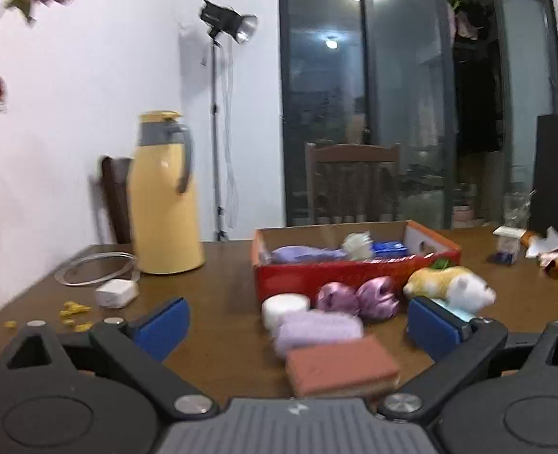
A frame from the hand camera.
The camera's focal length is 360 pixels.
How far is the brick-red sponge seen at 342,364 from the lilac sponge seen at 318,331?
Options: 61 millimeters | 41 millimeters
61 millimeters
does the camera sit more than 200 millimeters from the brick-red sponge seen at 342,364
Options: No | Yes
Yes
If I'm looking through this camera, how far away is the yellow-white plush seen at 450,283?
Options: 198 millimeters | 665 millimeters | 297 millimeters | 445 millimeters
445 millimeters
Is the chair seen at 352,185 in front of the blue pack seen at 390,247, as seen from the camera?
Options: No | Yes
No
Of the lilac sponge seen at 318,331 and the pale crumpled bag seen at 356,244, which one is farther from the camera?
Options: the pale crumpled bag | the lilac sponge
the pale crumpled bag
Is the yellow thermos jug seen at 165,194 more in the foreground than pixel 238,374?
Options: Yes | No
No
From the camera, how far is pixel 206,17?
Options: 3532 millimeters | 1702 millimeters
1702 millimeters
